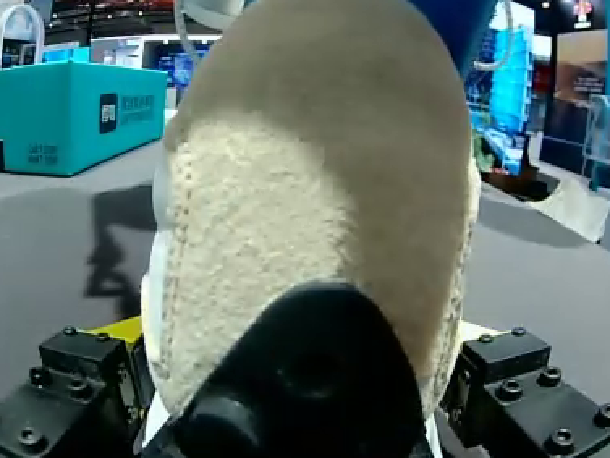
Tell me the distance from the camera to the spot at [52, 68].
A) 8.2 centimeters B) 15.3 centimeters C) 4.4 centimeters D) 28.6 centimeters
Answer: D
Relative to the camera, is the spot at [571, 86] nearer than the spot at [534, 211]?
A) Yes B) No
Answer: B
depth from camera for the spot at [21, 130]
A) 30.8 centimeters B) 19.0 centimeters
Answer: A
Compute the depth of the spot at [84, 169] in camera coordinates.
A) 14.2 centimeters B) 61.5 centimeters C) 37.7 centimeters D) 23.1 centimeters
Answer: C
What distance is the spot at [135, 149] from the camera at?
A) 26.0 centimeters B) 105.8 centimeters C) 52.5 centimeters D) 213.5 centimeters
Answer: C
